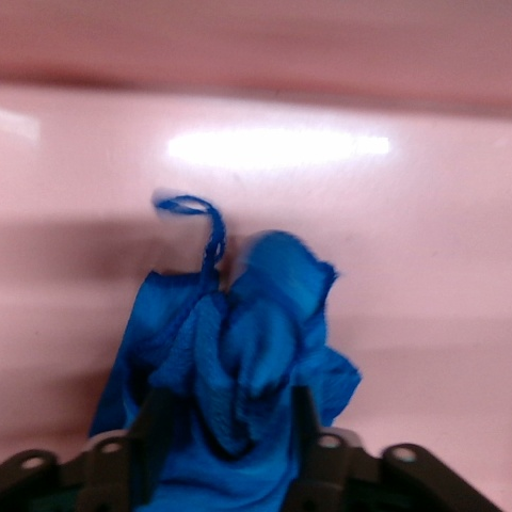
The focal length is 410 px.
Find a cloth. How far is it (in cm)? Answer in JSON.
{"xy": [232, 351], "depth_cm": 15.2}
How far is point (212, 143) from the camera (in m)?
0.18
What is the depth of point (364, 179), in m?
0.19
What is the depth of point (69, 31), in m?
0.13
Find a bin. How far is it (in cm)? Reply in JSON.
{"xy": [415, 136], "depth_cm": 18.4}
